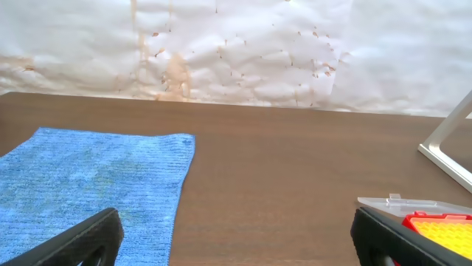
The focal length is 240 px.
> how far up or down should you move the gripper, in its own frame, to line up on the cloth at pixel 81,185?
13.8 cm down
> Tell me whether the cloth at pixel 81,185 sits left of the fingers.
Yes
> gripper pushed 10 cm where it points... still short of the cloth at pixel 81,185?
Yes
